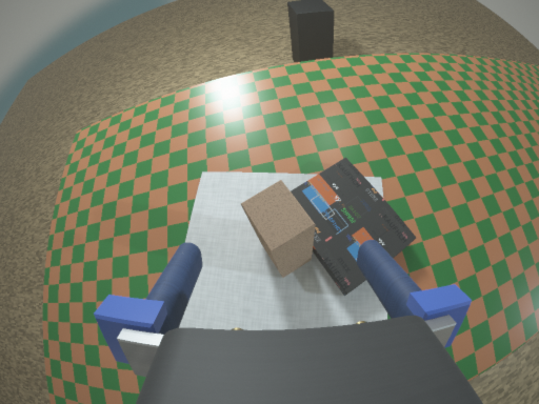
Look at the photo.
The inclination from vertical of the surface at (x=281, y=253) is 0°.
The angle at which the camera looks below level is 63°.
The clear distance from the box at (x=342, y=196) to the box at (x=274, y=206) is 0.3 inches.
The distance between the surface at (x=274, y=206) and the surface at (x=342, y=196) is 5.3 inches.
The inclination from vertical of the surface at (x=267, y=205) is 90°.
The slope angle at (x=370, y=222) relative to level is 0°.
